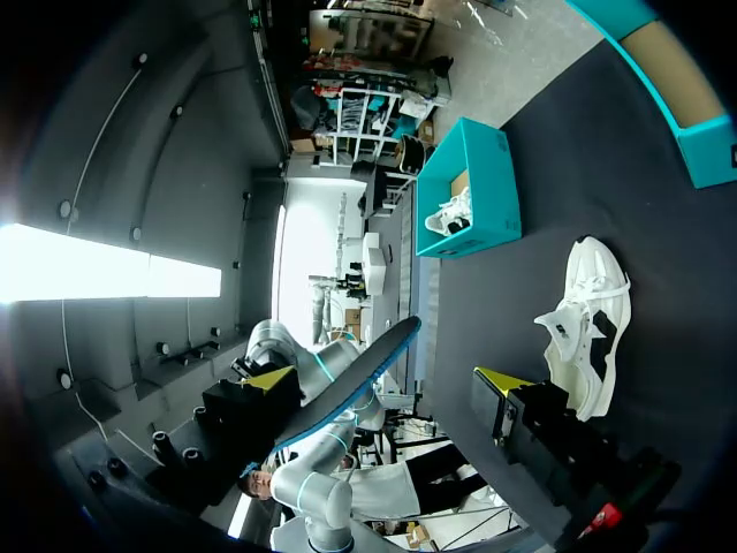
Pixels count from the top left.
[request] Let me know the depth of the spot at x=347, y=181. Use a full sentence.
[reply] Relative to the camera, the spot at x=347, y=181 sits at a depth of 4.82 m.
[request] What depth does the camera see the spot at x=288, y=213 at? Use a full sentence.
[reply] Along the camera's viewing axis, the spot at x=288, y=213 is 4.80 m out.
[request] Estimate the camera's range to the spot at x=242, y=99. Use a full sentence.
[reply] The spot at x=242, y=99 has a depth from the camera of 2.32 m.
